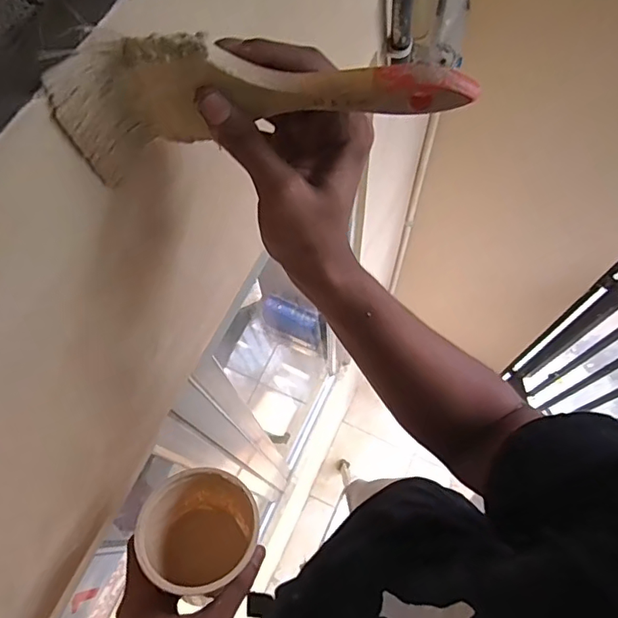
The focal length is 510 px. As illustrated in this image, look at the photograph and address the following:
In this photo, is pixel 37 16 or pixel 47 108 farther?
pixel 37 16

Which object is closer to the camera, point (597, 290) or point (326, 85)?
point (326, 85)

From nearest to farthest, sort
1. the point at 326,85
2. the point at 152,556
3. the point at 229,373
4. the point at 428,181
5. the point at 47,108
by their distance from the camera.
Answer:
1. the point at 47,108
2. the point at 326,85
3. the point at 152,556
4. the point at 428,181
5. the point at 229,373

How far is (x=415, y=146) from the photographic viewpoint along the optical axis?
1.44 meters

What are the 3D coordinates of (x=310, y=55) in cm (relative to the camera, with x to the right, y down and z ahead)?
(0.1, -12.6, 25.3)

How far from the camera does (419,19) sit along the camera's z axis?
28.50 inches

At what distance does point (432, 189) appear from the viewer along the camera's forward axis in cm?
155.6

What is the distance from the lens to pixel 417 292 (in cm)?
182.5

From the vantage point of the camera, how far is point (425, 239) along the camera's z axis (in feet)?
5.55

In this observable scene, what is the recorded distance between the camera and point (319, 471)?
248.0cm

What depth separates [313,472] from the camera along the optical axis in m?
2.47

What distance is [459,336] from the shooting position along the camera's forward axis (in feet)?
6.20

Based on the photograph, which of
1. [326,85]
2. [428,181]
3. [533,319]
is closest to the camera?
[326,85]

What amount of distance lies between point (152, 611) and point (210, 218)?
30.0cm

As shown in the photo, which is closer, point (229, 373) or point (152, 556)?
point (152, 556)

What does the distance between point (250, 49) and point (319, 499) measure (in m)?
2.40

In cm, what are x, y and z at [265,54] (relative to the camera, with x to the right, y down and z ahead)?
(-2.1, -12.4, 24.7)

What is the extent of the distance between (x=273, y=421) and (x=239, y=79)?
7.858 feet

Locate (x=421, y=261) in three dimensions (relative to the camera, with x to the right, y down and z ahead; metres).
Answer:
(0.387, -0.164, 1.749)

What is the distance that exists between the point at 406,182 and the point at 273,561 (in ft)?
5.61

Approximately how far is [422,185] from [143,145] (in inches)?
54.19

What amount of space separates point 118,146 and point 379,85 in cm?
13.8

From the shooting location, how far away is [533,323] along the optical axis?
172.2cm
